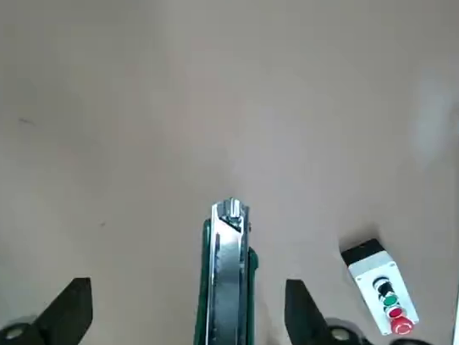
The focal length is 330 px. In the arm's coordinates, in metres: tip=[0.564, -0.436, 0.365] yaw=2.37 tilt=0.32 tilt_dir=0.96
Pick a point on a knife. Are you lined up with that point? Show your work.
Knife: at (228, 274)
Where the gripper would land: (193, 108)
Error right in the image ≈ 0.020 m
Error up in the image ≈ -0.018 m
Image right, in the arm's axes = (cos(yaw), sin(yaw)) = (cos(2.37), sin(2.37)) = (-0.717, 0.697)
Image up, in the arm's axes = (-sin(yaw), cos(yaw)) = (-0.697, -0.717)
Move = error right · image right + error up · image up = 0.020 · (-0.717, 0.697) + (-0.018) · (-0.697, -0.717) = (-0.002, 0.027) m
Goal = tip + move = (0.564, -0.436) + (-0.002, 0.027) = (0.562, -0.409) m
Length of the move = √((-0.002)² + 0.027²) = 0.027 m
Lined up (within 0.02 m)? 0.027 ≥ 0.02, so no
